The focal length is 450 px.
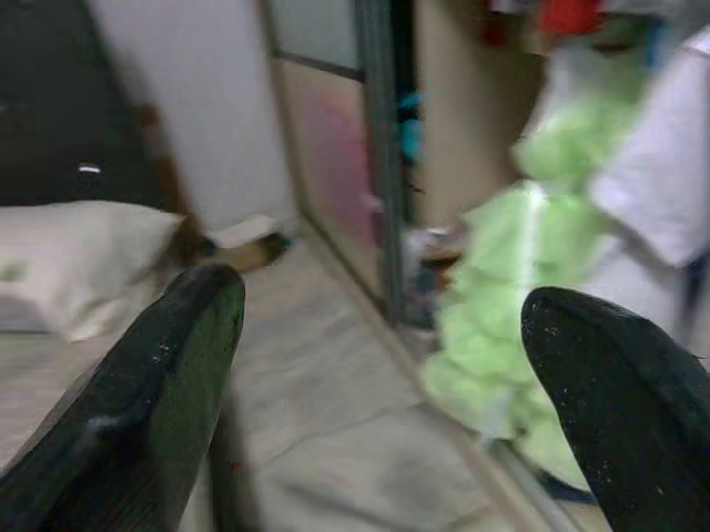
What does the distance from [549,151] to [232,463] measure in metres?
0.81

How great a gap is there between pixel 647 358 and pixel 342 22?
1.00 m

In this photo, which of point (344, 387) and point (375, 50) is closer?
point (375, 50)

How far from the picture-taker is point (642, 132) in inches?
16.07

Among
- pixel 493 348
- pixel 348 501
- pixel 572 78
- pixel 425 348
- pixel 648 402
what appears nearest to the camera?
pixel 648 402

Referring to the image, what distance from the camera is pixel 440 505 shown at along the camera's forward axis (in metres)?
0.82

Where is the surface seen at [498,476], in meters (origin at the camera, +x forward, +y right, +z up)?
(0.781, 0.241, -0.369)

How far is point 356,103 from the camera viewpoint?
37.20 inches

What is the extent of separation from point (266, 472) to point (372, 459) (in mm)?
208

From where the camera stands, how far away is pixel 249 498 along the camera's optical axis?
0.84 metres

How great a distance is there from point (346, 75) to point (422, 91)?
18.1 centimetres

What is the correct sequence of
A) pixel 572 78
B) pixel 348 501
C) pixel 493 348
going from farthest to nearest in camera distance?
pixel 348 501 → pixel 493 348 → pixel 572 78

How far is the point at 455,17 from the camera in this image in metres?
0.80

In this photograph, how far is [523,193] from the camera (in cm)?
63.6

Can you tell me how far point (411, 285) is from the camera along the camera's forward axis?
1043 mm

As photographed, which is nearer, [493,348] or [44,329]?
[493,348]

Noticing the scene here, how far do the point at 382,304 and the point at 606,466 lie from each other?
1072mm

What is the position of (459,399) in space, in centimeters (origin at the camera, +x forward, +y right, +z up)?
(73.8, 16.3, -22.1)

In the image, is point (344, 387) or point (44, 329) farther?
point (344, 387)

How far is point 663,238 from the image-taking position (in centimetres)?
42.3

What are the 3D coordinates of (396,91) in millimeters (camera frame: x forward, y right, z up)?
(901, 73, 346)

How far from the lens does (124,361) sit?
0.06 meters

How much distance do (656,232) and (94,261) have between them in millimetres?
917
